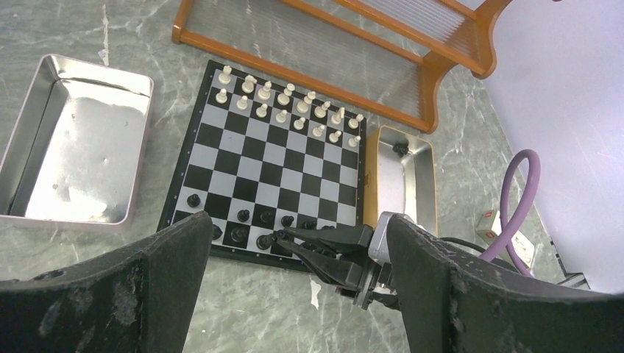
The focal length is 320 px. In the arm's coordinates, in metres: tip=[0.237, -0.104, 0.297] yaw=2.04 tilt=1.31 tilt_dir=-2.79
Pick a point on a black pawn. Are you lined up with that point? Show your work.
Black pawn: at (193, 200)
Spot straight below the gripper: (207, 273)
Offset right in the picture: about -0.031 m
Offset up in the picture: about 0.084 m
Picture right, in the arm's axes = (cos(yaw), sin(yaw)) = (cos(2.04), sin(2.04)) = (-0.452, 0.892)
Picture up, in the arm's axes = (-sin(yaw), cos(yaw)) = (-0.892, -0.452)
Move = offset right * picture right + offset up * picture up = -0.031 * (-0.452, 0.892) + 0.084 * (-0.892, -0.452) = (-0.061, -0.066) m
Goal = tip + move = (0.237, -0.104) + (-0.061, -0.066) = (0.176, -0.170) m
Length of the move = sqrt((-0.061)^2 + (-0.066)^2) = 0.090 m
Lined up (within 0.02 m)? 0.090 >= 0.02, so no
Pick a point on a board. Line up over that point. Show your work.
Board: at (256, 165)
Spot straight below the gripper: (207, 273)
Offset right in the picture: about 0.045 m
Offset up in the picture: about 0.149 m
Picture right, in the arm's axes = (cos(yaw), sin(yaw)) = (cos(2.04), sin(2.04)) = (-0.452, 0.892)
Picture up, in the arm's axes = (-sin(yaw), cos(yaw)) = (-0.892, -0.452)
Move = offset right * picture right + offset up * picture up = 0.045 * (-0.452, 0.892) + 0.149 * (-0.892, -0.452) = (-0.153, -0.027) m
Goal = tip + move = (0.237, -0.104) + (-0.153, -0.027) = (0.084, -0.131) m
Length of the move = sqrt((-0.153)^2 + (-0.027)^2) = 0.155 m
Already lined up (within 0.02 m)? 0.155 >= 0.02, so no
